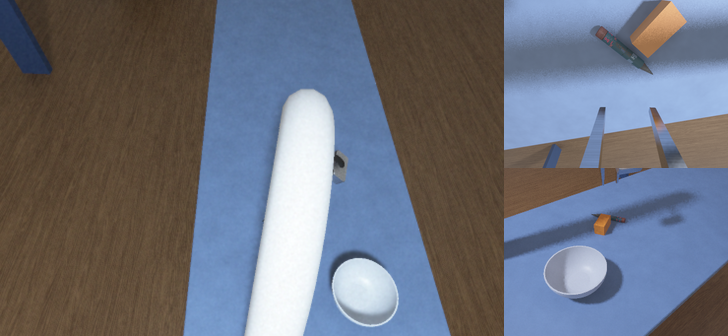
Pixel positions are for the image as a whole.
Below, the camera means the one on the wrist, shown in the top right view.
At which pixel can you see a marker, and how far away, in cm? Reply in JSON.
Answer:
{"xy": [621, 49], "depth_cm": 20.0}

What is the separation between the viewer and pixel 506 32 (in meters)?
0.202

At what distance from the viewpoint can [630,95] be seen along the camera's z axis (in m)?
0.280

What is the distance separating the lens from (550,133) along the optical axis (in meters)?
0.369

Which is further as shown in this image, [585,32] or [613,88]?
[613,88]

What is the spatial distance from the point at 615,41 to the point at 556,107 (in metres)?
0.220

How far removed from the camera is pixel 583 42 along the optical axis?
210 millimetres

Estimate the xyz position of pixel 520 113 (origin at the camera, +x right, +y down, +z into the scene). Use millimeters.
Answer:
(-244, 75, 317)

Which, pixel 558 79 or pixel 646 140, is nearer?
pixel 558 79

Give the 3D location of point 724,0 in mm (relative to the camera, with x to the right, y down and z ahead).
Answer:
(154, -118, 176)

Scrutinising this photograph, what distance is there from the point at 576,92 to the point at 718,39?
0.284 m

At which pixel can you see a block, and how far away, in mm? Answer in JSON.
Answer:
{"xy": [657, 28], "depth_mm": 164}

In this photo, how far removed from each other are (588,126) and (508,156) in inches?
102.02

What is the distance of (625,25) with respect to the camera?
0.195 m

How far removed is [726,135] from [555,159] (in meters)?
2.345

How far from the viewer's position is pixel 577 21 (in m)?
0.192

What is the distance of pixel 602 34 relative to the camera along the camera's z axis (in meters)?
0.186

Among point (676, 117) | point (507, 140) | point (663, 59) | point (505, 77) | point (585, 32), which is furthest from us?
point (507, 140)

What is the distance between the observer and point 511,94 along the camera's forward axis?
11.04 inches
